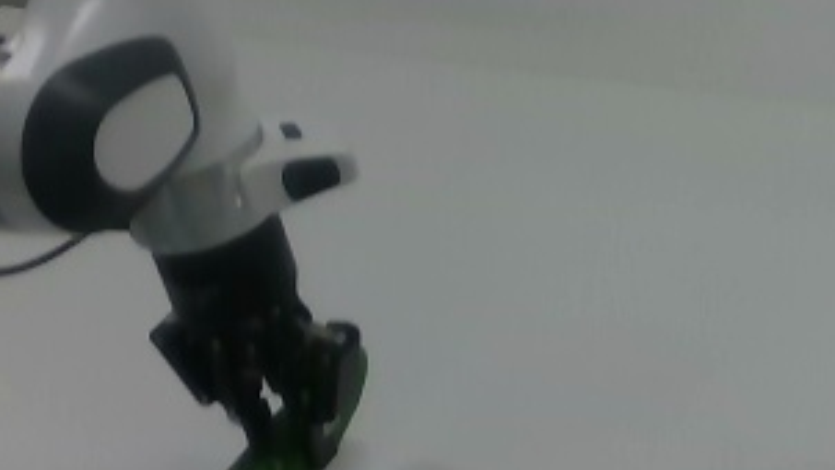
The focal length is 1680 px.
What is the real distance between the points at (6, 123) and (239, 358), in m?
0.26
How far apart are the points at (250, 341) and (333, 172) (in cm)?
11.6
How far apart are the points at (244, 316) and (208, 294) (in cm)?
2.4
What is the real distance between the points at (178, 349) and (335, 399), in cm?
10.9
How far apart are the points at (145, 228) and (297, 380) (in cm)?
13.9
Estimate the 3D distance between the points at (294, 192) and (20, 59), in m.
0.18
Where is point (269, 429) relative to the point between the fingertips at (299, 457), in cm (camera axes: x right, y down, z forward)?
-2.0, -1.6, 0.5
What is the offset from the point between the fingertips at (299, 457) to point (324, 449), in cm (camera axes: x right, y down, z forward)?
1.9, -1.0, -2.6
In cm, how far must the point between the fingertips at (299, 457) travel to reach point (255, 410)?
4.0
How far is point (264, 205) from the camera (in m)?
0.92
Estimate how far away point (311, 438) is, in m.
1.00
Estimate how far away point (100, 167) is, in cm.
79.6
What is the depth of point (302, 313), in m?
0.97
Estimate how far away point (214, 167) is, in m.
0.89
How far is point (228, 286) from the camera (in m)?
0.93
